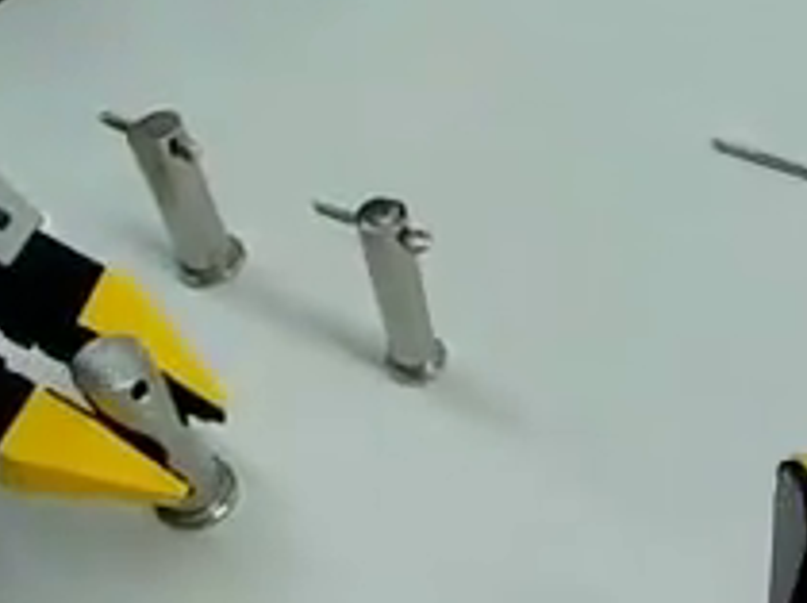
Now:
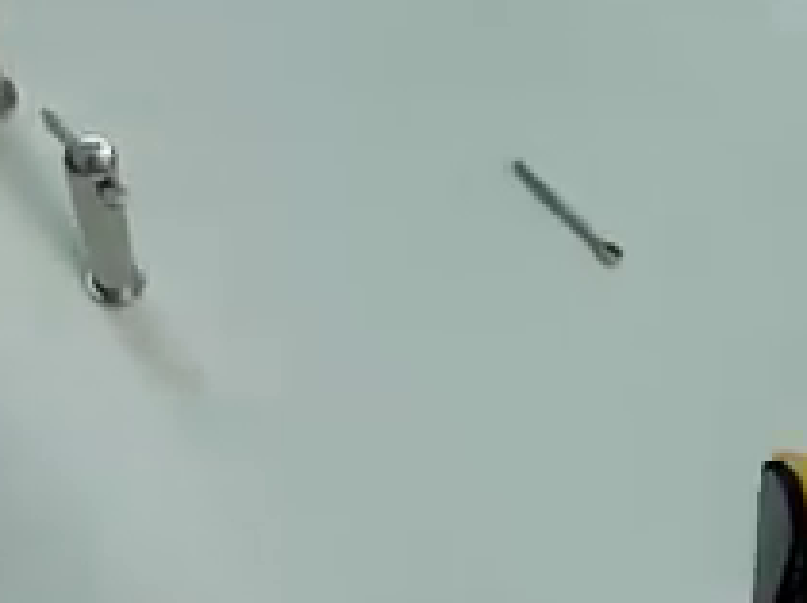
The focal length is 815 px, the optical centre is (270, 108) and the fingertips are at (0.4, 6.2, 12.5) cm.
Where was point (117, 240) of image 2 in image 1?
[413, 314]
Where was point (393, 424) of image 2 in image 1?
[720, 380]
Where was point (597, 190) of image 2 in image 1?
[789, 132]
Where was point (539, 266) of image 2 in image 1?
[774, 211]
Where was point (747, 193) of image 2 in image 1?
out of view
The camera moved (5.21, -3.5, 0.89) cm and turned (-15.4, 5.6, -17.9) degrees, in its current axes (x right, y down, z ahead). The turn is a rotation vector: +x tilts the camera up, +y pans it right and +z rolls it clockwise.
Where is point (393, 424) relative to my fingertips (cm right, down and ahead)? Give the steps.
In image 1: (720, 380)
Lens distortion: too large to triangulate
Depth ≈ 21.5 cm
Right of the camera ≈ 3.5 cm
Down from the camera ≈ 8.9 cm
Offset = (right, down, depth) - fingertips = (3.5, 8.9, 21.5) - (0.4, 6.2, 12.5) = (3.1, 2.7, 9.0) cm
Is that point where the fingertips would close? no
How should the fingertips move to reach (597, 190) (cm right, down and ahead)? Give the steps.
In image 1: (789, 132)
Lens distortion: too large to triangulate
Depth ≈ 27.4 cm
Right of the camera ≈ 11.7 cm
Down from the camera ≈ 2.9 cm
Offset = (right, down, depth) - fingertips = (11.7, 2.9, 27.4) - (0.4, 6.2, 12.5) = (11.3, -3.3, 14.9) cm
Is that point where the fingertips would close? no
